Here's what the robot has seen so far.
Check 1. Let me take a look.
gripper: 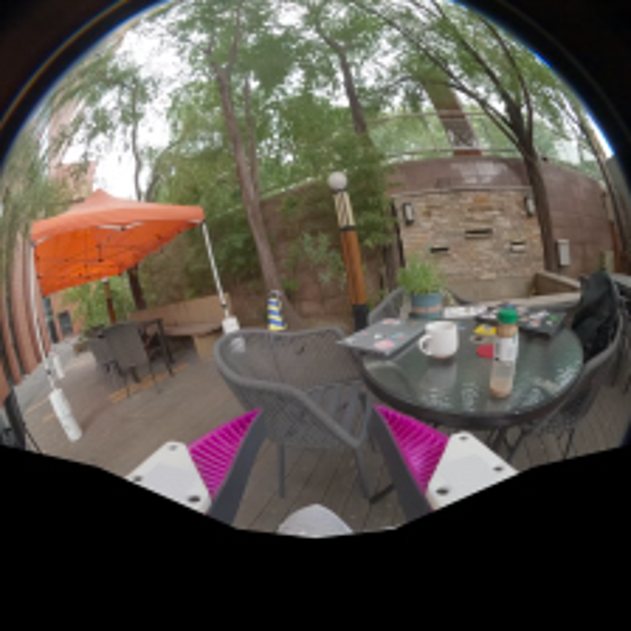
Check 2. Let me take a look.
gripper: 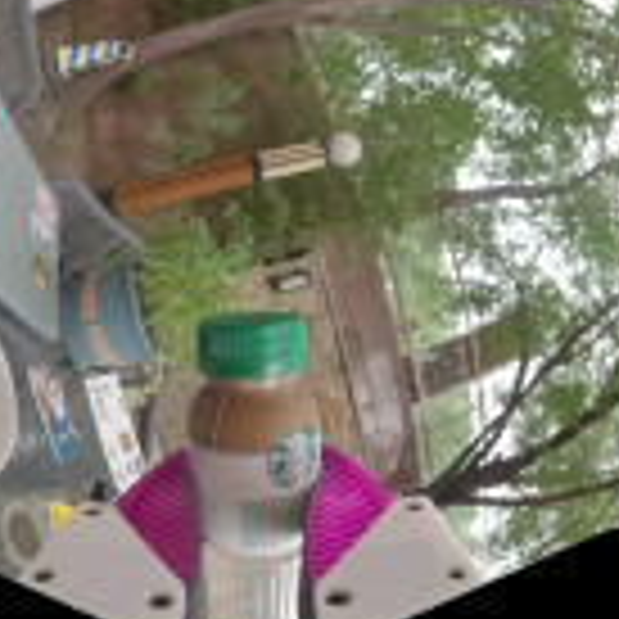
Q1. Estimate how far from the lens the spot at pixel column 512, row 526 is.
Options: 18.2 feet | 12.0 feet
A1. 12.0 feet

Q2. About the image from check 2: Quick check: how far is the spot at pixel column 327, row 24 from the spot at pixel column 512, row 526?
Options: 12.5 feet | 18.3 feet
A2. 18.3 feet

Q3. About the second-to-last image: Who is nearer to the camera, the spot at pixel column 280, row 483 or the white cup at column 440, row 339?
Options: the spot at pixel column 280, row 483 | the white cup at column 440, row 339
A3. the white cup at column 440, row 339

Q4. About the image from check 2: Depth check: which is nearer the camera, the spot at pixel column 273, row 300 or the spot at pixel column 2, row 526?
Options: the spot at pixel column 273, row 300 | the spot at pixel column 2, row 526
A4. the spot at pixel column 2, row 526

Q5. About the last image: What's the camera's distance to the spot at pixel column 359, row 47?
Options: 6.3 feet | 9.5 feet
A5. 9.5 feet

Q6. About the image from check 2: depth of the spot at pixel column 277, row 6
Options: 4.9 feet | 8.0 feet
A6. 8.0 feet

